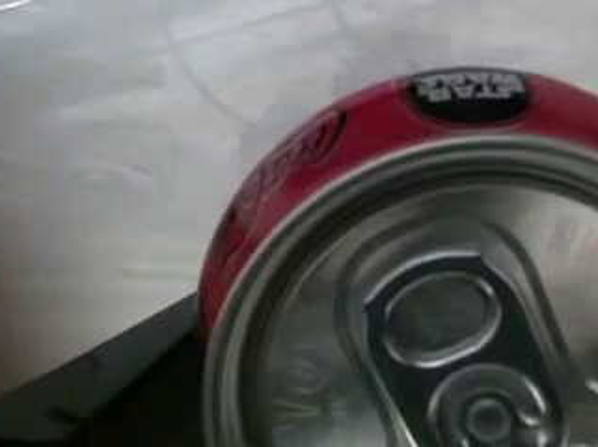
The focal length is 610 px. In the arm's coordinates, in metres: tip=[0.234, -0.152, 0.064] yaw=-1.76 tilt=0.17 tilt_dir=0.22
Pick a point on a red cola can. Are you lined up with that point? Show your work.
Red cola can: pixel (492, 367)
Spot straight below the gripper: (449, 304)
Offset right in the picture ≈ 0.003 m
Offset up in the picture ≈ 0.009 m (measured parallel to the ground, though from here the point appears below the landing spot)
Picture right, in the arm's axes = (cos(yaw), sin(yaw)) = (cos(-1.76), sin(-1.76)) = (-0.188, -0.982)
Picture up, in the arm's axes = (-sin(yaw), cos(yaw)) = (0.982, -0.188)
Move = offset right × picture right + offset up × picture up = 0.003 × (-0.188, -0.982) + 0.009 × (0.982, -0.188) = (0.008, -0.005) m
Goal = tip + move = (0.234, -0.152) + (0.008, -0.005) = (0.242, -0.157) m
Length of the move = √(0.008² + (-0.005)²) = 0.009 m
Lined up (within 0.02 m)? 0.009 < 0.02, so yes
